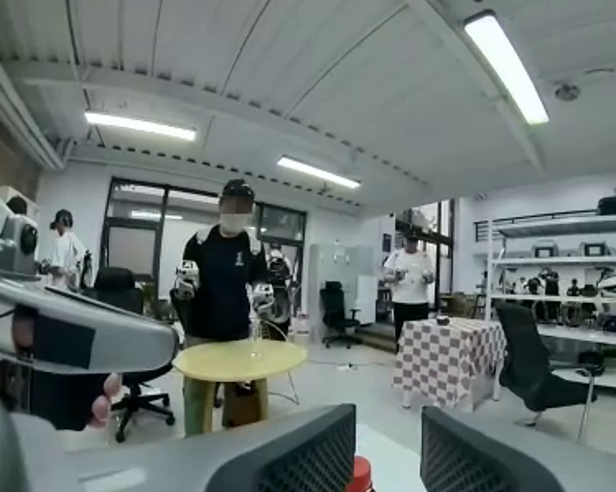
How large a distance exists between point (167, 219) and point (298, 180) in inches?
93.07

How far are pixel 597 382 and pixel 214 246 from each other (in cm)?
338.4

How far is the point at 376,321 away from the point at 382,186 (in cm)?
288.5

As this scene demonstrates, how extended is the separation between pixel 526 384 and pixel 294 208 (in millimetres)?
4857

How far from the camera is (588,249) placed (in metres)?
1.502

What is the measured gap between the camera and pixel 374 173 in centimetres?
351.0

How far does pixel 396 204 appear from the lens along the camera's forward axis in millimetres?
4720

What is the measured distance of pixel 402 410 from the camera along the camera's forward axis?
1.690m

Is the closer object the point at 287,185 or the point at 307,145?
the point at 307,145

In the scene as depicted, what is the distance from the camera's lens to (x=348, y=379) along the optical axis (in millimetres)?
2499

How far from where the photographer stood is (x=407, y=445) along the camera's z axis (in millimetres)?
1227

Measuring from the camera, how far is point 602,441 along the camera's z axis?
1.796 ft

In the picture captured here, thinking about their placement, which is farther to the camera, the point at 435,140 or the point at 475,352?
the point at 435,140

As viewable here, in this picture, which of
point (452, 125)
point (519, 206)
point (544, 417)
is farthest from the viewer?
point (519, 206)

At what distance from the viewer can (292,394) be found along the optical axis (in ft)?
7.172

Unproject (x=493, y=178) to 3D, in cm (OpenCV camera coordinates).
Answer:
(262.6, -113.0, 300.8)

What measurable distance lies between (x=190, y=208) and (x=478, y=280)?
7000 mm

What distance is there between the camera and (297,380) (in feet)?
8.256

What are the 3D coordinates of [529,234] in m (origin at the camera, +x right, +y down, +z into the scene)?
(2.686, -0.262, 2.313)

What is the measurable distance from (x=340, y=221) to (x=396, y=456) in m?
5.267

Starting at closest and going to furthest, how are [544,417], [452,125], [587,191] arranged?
[544,417] → [452,125] → [587,191]

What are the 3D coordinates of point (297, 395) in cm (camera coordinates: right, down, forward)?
(-17.2, 139.1, 215.3)

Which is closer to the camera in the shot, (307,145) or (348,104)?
(348,104)
